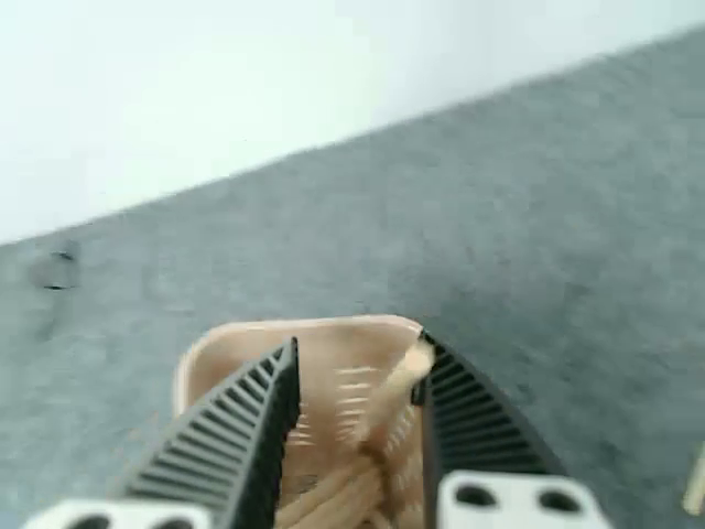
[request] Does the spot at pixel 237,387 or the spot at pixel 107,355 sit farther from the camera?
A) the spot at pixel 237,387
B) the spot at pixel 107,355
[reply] B
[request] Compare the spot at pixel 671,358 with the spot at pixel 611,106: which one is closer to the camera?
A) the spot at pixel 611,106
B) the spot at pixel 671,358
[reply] B
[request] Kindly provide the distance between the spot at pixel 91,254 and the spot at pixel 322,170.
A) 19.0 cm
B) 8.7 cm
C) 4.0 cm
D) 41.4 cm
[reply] A
